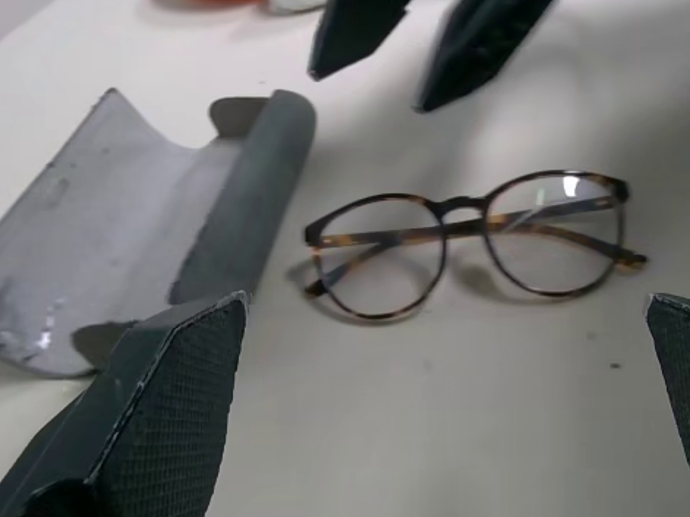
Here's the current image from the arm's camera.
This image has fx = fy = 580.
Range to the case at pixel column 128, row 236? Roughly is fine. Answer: 30 cm
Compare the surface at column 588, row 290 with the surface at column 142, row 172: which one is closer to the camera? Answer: the surface at column 588, row 290
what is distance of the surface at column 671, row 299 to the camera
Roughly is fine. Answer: 9 cm
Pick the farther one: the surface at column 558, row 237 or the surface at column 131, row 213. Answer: the surface at column 131, row 213
